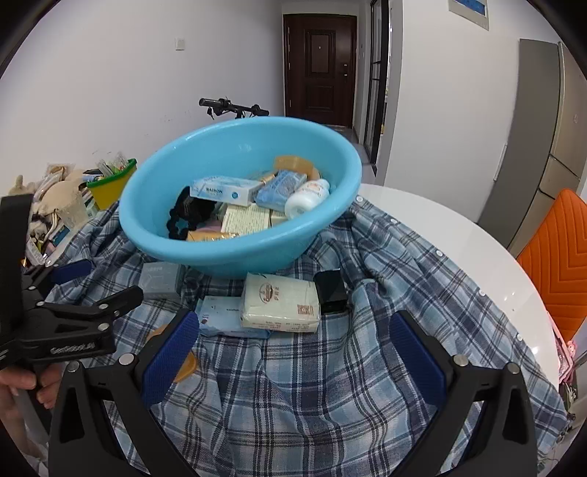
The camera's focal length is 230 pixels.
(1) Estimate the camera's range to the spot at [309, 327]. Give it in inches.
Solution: approx. 8.1 in
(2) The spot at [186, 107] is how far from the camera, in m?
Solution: approx. 1.068 m
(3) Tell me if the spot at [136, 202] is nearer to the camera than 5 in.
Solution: no
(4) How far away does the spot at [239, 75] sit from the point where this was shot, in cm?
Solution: approx. 160.6 cm
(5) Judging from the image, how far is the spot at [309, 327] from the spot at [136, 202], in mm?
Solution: approx. 245 mm
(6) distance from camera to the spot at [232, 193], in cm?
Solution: approx. 26.4 cm
